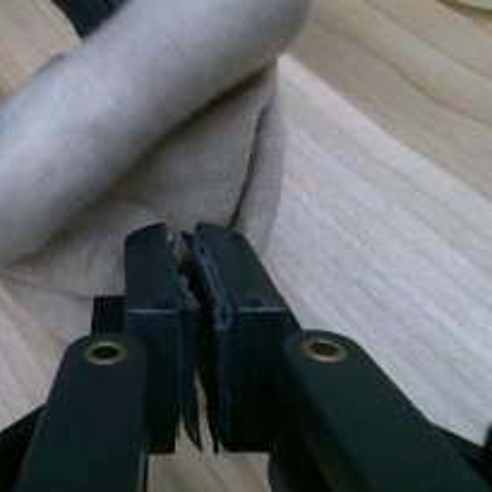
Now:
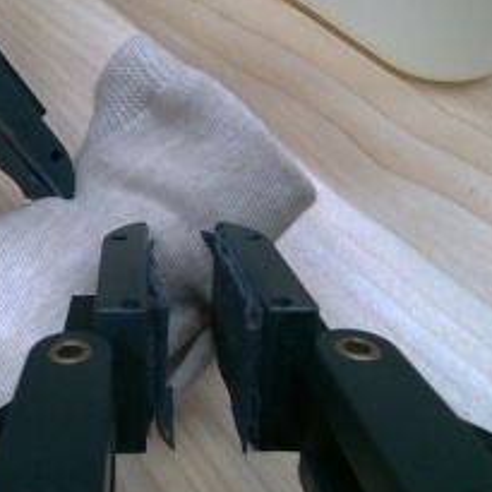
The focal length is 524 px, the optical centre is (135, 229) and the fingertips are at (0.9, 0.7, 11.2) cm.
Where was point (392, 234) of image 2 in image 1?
[446, 171]
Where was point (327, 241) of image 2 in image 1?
[373, 178]
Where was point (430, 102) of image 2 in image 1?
[489, 33]
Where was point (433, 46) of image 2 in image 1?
out of view
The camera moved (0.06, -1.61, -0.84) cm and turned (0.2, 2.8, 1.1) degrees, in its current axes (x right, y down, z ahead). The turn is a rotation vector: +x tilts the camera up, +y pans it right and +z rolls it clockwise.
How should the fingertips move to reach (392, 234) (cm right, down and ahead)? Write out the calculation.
Same point in image 1: (446, 171)
Lens distortion: small
Corrected for the turn = (446, 171) rotated by (-0.2, -2.8, -1.1) degrees = (411, 169)
Disparity in y = 169 − 234 = -65 px
Pixels from centre = 169 − 229 = -60 px
Depth = (focal length × move down − pixels from centre × move ahead) ÷ disparity = (524 × (-1.61) − (-60) × (-0.84)) ÷ (-65) = (-843.64 − 50.4) ÷ (-65) = -894.04 ÷ (-65) = 13.8 cm
Right of the camera = (x − centre x) × depth ÷ focal length = (392 − 135) × 13.8 ÷ 524 = 6.8 cm
Down from the camera = (y − centre y) × depth ÷ focal length = (234 − 229) × 13.8 ÷ 524 = 0.1 cm
From the fingertips = (right, down, depth) − fingertips = (6.8, 0.1, 13.8) − (0.9, 0.7, 11.2) = (5.9, -0.6, 2.6) cm
Between the fingers? no
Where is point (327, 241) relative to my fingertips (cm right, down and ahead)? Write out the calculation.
Same point in image 1: (373, 178)
Lens distortion: small
Corrected for the turn = (373, 178) rotated by (-0.2, -2.8, -1.1) degrees = (342, 177)
Disparity in y = 177 − 241 = -64 px
Pixels from centre = 177 − 229 = -52 px
Depth = (focal length × move down − pixels from centre × move ahead) ÷ disparity = (524 × (-1.61) − (-52) × (-0.84)) ÷ (-64) = (-843.64 − 43.68) ÷ (-64) = -887.32 ÷ (-64) = 13.9 cm
Right of the camera = (x − centre x) × depth ÷ focal length = (327 − 135) × 13.9 ÷ 524 = 5.1 cm
Down from the camera = (y − centre y) × depth ÷ focal length = (241 − 229) × 13.9 ÷ 524 = 0.3 cm
From the fingertips = (right, down, depth) − fingertips = (5.1, 0.3, 13.9) − (0.9, 0.7, 11.2) = (4.2, -0.4, 2.7) cm
Between the fingers? no
